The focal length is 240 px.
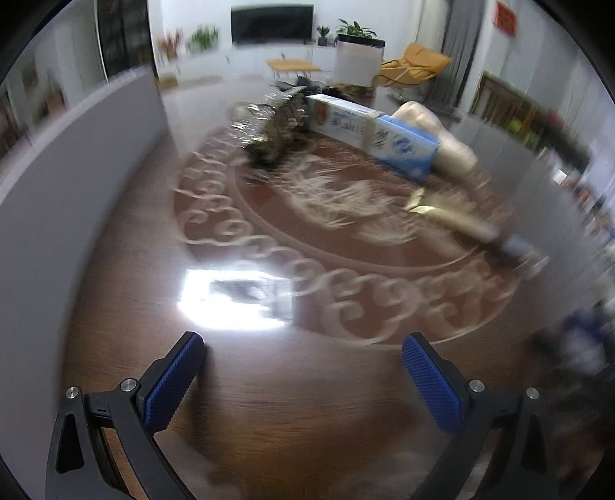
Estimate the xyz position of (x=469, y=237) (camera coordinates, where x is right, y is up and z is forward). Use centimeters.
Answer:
(14.4, 2.6, 16.5)

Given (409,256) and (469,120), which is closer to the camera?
(409,256)

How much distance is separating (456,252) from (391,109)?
29.7cm

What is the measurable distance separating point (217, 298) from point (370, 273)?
0.303 ft

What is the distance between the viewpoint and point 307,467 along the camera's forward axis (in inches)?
3.30

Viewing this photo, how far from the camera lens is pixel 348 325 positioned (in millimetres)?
124

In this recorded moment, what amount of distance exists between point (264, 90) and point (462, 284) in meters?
0.417

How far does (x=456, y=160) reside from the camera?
181mm

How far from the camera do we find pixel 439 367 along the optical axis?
0.245ft

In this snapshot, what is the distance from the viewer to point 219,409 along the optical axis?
3.82 inches

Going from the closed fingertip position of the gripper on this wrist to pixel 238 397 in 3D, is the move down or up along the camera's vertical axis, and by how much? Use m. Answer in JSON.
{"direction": "down", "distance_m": 0.030}

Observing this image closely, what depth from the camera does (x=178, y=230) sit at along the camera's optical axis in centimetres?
15.4

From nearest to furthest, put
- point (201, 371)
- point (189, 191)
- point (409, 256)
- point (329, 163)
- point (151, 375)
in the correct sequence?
point (151, 375) → point (201, 371) → point (409, 256) → point (189, 191) → point (329, 163)

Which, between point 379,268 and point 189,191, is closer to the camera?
point 379,268

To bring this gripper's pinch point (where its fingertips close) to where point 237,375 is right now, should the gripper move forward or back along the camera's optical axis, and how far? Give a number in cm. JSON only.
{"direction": "back", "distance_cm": 2.3}

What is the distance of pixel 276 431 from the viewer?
0.093m

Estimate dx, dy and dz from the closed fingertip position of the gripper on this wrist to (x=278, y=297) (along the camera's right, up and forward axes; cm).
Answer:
(-1.3, 1.8, 0.1)

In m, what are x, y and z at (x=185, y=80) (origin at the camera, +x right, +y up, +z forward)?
(-1.366, 2.190, 1.877)

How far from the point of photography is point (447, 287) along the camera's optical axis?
139mm

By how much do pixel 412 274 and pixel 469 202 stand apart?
0.132 metres

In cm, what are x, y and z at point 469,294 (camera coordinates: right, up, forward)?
(11.9, -2.0, 13.6)

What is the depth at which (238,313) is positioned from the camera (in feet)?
0.409

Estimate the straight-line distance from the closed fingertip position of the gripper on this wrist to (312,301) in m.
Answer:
0.017

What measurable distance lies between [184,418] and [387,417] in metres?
0.104

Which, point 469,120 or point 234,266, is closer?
point 234,266

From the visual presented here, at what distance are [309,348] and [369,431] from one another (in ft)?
0.181

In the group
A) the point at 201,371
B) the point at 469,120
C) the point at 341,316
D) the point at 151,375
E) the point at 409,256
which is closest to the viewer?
the point at 151,375
